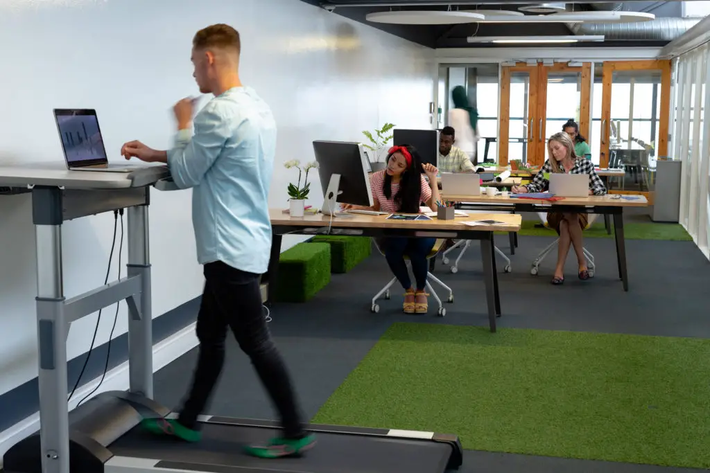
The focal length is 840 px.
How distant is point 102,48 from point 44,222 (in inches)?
69.0

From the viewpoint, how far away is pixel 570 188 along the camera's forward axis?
25.0 feet

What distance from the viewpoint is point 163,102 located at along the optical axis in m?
5.35

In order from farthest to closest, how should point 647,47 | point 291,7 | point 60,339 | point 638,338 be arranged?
point 647,47
point 291,7
point 638,338
point 60,339

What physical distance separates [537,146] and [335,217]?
37.8ft

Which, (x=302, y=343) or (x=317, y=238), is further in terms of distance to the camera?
(x=317, y=238)

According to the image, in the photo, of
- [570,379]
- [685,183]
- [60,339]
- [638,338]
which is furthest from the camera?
[685,183]

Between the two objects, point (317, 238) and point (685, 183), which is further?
point (685, 183)

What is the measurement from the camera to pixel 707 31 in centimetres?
1025

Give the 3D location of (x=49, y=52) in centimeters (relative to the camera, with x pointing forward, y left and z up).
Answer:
(403, 147, 89)

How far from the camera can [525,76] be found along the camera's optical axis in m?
16.7

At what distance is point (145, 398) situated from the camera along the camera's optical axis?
12.9ft

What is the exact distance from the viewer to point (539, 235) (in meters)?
11.3

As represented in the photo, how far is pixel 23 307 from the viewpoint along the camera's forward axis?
3.95m

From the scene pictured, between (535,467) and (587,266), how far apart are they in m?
5.08

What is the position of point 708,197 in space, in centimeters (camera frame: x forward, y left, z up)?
(998, -423, 46)

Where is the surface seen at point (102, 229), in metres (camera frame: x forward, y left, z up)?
(4.57, 1.38, 0.04)

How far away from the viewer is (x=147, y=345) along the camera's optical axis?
3.90 m

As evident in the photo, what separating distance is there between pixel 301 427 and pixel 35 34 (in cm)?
220

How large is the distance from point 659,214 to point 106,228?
32.7 feet

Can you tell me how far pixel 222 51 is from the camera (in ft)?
10.6

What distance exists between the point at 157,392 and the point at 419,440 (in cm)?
181

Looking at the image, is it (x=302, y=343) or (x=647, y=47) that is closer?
(x=302, y=343)
